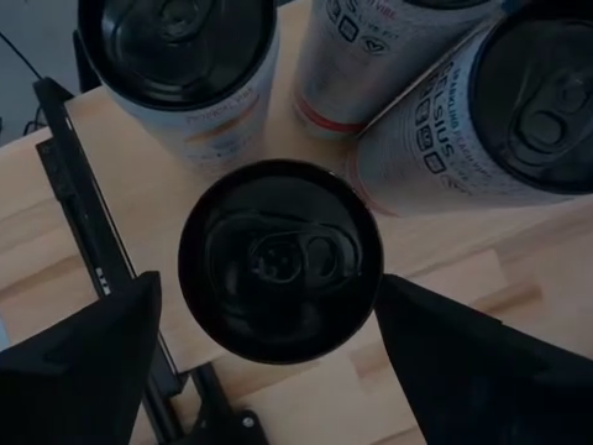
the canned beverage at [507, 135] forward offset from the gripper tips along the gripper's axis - 13 millimetres
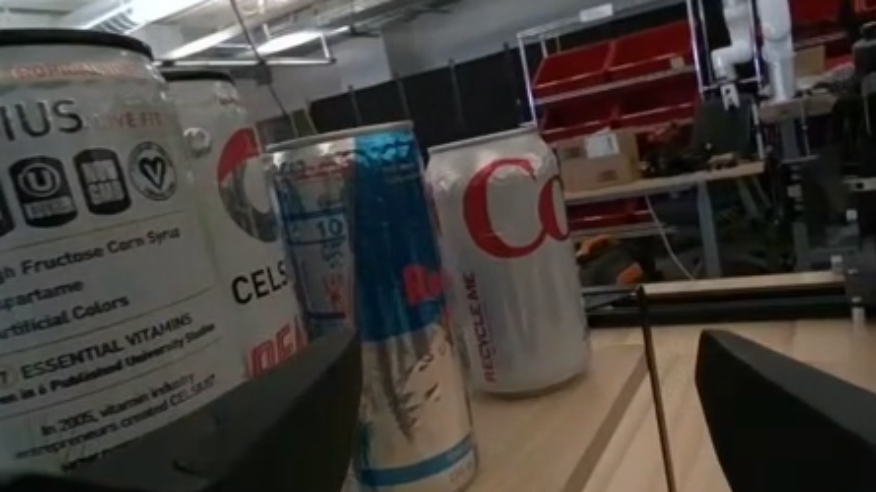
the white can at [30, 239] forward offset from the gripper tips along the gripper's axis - 20 millimetres
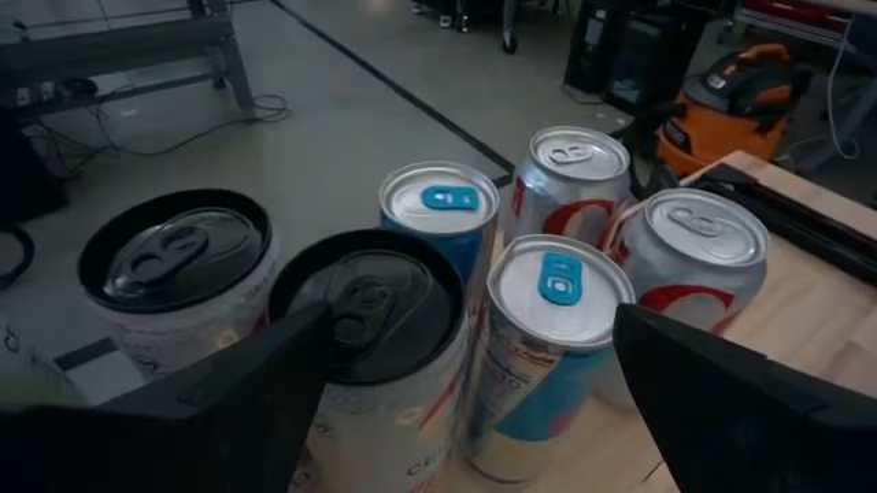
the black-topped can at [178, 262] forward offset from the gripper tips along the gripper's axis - 25 millimetres
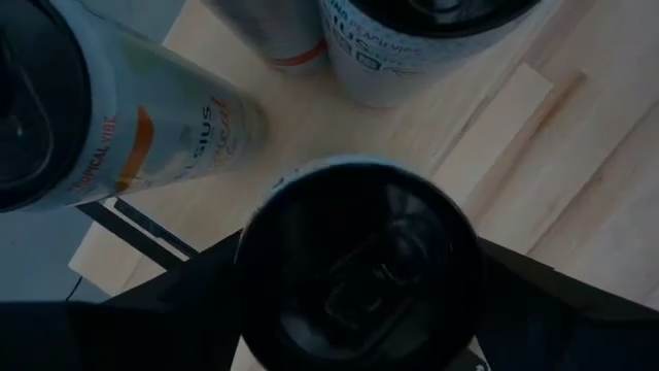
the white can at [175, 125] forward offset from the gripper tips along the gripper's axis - 7 millimetres
